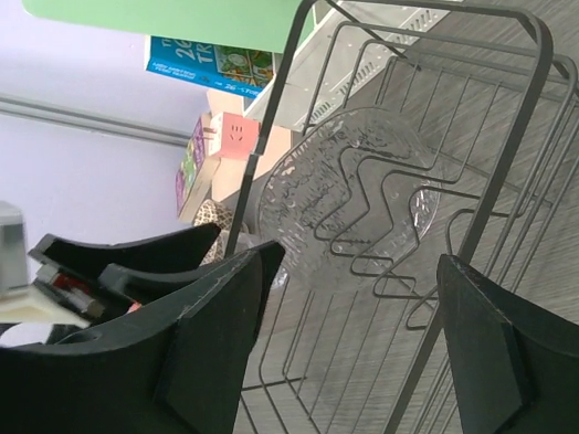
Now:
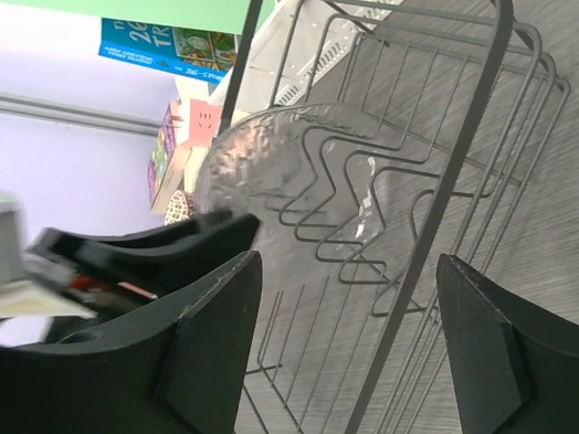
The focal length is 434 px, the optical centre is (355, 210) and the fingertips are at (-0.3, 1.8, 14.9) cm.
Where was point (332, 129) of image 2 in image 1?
[370, 149]
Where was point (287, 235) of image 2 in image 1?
[320, 249]
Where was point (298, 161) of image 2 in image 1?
[337, 180]
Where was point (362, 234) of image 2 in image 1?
[396, 250]
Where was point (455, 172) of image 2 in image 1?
[495, 195]
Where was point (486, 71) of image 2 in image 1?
[527, 99]
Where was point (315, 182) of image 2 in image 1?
[350, 199]
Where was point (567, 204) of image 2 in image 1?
out of view
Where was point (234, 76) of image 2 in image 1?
[274, 94]
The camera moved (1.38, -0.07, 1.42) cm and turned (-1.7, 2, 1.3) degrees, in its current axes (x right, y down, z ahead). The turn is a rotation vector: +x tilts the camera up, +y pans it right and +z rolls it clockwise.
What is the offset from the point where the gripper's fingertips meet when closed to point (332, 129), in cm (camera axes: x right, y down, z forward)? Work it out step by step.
Same point in image 1: (370, 149)
Lens distortion: small
With the camera's turn undone = (370, 149) rotated by (1.7, -2, -1.3) degrees = (353, 136)
Disparity in x = 353 - 332 = 21 px
Pixels from centre = 353 - 355 = -2 px
Depth = (focal length × move right - pixels from centre × move ahead) / disparity = (434 × 1.38 - (-2) × 1.42) / 21 = (598.92 - (-2.84)) / 21 = 601.76 / 21 = 28.7 cm
Right of the camera = (x - centre x) × depth / focal length = (332 - 355) × 28.7 / 434 = -1.5 cm
Down from the camera = (y - centre y) × depth / focal length = (129 - 210) × 28.7 / 434 = -5.4 cm
Offset = (right, down, depth) - fingertips = (-1.5, -5.4, 28.7) - (-0.3, 1.8, 14.9) = (-1.2, -7.2, 13.8) cm
Between the fingers? no
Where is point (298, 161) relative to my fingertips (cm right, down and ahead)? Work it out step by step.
Same point in image 1: (337, 180)
Lens distortion: small
With the camera's turn undone = (337, 180) rotated by (1.7, -2, -1.3) degrees = (321, 168)
Disparity in x = 321 - 298 = 23 px
Pixels from centre = 321 - 355 = -34 px
Depth = (focal length × move right - pixels from centre × move ahead) / disparity = (434 × 1.38 - (-34) × 1.42) / 23 = (598.92 - (-48.28)) / 23 = 647.2 / 23 = 28.1 cm
Right of the camera = (x - centre x) × depth / focal length = (298 - 355) × 28.1 / 434 = -3.7 cm
Down from the camera = (y - centre y) × depth / focal length = (161 - 210) × 28.1 / 434 = -3.2 cm
Offset = (right, down, depth) - fingertips = (-3.7, -3.2, 28.1) - (-0.3, 1.8, 14.9) = (-3.4, -5.0, 13.2) cm
Between the fingers? no
